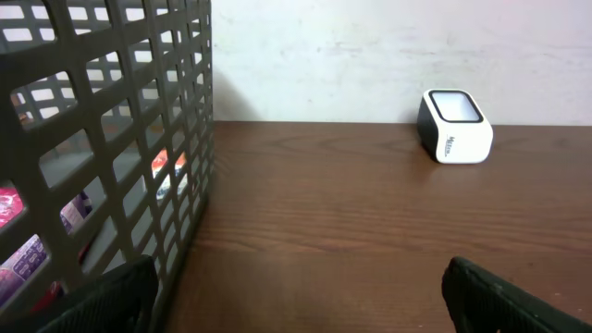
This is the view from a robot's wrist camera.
how about the point at (398,242), is it farther than 20 cm from the camera yes
Depth estimate for the point at (119,35), please. Tell me briefly. 14.6 cm from the camera.
Say how far the point at (398,242) is from the point at (68,147). Tell me briefly. Best guess: 43.7 cm.
